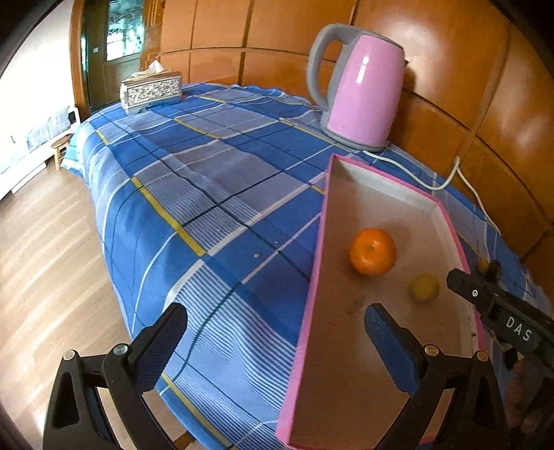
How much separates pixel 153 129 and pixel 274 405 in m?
0.46

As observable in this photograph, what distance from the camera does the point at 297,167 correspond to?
0.921 ft

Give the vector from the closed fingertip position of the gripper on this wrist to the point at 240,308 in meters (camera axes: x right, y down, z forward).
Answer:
(-0.024, 0.014, 0.015)

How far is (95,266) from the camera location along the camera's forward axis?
0.70 metres

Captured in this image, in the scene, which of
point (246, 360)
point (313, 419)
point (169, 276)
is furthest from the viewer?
point (169, 276)

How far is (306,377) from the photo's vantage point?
11.8 cm

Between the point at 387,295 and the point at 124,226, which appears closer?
the point at 387,295

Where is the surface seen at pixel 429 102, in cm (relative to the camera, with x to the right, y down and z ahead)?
(37.8, -33.9, 33.1)

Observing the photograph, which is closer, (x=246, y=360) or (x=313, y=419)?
(x=313, y=419)

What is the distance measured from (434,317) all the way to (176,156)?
1.208 ft

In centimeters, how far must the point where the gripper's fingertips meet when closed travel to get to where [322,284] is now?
5.2

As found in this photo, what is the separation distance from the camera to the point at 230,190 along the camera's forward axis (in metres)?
0.22

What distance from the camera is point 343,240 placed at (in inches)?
7.89

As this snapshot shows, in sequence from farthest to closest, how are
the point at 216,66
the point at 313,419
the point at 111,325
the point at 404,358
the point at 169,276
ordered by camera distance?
the point at 216,66, the point at 111,325, the point at 169,276, the point at 313,419, the point at 404,358

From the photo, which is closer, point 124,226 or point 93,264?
point 124,226

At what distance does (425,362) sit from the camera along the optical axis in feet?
0.18

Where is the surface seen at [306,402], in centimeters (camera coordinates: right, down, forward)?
(2.1, 10.3, 10.6)

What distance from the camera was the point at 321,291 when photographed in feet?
0.53

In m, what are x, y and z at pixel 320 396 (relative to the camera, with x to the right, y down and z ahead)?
(0.030, 0.101, 0.110)

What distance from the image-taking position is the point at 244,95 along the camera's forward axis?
0.53 metres

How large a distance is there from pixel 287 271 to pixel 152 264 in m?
0.12

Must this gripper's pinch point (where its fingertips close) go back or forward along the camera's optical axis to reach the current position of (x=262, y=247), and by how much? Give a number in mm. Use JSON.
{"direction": "forward", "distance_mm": 50}

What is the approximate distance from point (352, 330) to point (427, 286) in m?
0.08

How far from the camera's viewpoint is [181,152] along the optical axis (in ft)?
0.89

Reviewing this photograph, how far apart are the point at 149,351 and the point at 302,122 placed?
47.6 centimetres

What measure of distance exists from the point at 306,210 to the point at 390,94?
0.984 feet

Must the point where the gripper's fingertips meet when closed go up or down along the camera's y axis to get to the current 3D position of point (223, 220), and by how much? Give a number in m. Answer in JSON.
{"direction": "up", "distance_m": 0.054}
